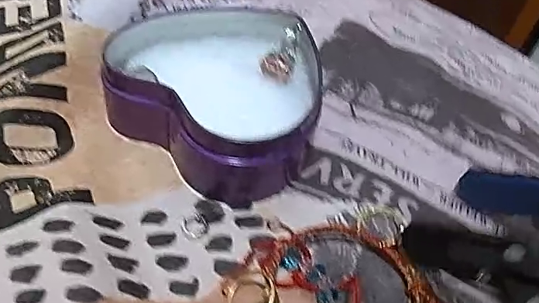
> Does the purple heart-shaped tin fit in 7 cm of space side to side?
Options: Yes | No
No
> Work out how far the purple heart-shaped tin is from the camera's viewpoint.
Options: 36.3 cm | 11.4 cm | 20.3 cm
20.3 cm
